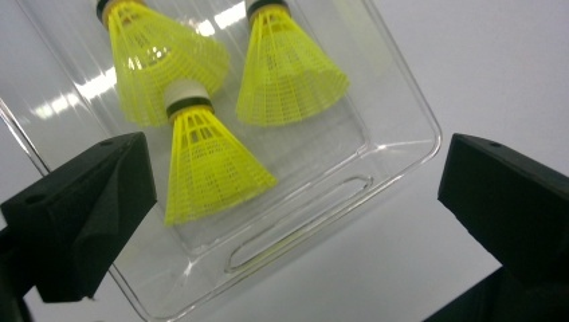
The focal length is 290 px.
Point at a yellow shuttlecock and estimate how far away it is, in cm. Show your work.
Pixel: (163, 54)
Endpoints: (116, 66), (213, 41)
Size in pixels = sqrt((213 - 116)**2 + (66 - 41)**2) = 100 px
Real size ~ 5.4 cm
Distance from the camera = focal length * real size / size in pixels = 290 * 5.4 / 100 = 15.7 cm
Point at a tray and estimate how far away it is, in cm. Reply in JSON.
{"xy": [337, 157], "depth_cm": 20.7}
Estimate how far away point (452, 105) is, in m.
0.216
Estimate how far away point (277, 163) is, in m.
0.201
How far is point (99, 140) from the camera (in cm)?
18.6
